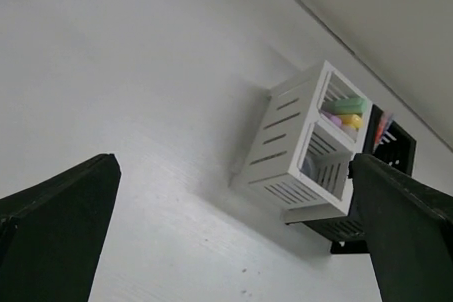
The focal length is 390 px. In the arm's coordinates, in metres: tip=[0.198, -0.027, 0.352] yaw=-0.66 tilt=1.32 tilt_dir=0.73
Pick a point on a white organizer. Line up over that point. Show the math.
White organizer: at (294, 131)
Spot straight below the gripper: (65, 231)
Error right in the picture ≈ 0.233 m
Error up in the picture ≈ 0.125 m
Picture right, in the arm's axes = (cos(yaw), sin(yaw)) = (cos(-0.66), sin(-0.66)) = (0.790, -0.613)
Picture up, in the arm's axes = (-sin(yaw), cos(yaw)) = (0.613, 0.790)
Move = error right * picture right + error up * picture up = 0.233 * (0.790, -0.613) + 0.125 * (0.613, 0.790) = (0.261, -0.044) m
Goal = tip + move = (0.198, -0.027) + (0.261, -0.044) = (0.459, -0.071) m
Length of the move = sqrt(0.261^2 + (-0.044)^2) = 0.265 m
Lined up to begin with (within 0.02 m)? 0.265 >= 0.02, so no
